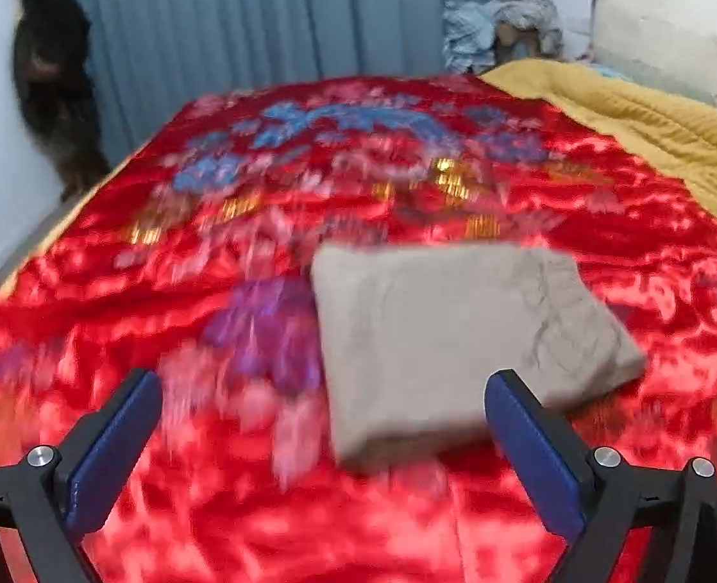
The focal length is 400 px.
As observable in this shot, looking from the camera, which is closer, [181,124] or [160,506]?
[160,506]

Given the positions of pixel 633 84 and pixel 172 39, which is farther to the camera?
pixel 172 39

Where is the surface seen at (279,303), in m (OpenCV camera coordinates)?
(-0.082, 0.013, 0.411)

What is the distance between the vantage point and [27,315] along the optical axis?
1.274 feet

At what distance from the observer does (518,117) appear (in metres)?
0.900

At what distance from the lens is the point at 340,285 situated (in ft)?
1.292

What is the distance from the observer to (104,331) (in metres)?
0.382

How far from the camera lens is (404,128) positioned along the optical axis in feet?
2.845

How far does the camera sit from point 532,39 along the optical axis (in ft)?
5.877

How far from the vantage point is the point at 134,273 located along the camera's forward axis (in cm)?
45.8

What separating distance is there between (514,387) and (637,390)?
0.285 metres

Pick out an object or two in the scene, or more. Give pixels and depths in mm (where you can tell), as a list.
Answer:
- cream headboard (711, 40)
- mustard blanket (711, 154)
- beige pants (461, 340): 331 mm
- red satin bedspread (261, 552): 214 mm

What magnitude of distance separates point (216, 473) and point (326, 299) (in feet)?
0.630

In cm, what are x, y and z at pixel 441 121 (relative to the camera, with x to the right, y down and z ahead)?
(21.6, -42.0, 91.5)

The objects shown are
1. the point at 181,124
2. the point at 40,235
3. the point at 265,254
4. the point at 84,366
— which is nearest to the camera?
the point at 84,366

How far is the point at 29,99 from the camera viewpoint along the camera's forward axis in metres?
1.430

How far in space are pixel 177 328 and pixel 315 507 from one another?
243 mm

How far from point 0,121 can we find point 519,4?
9.937ft
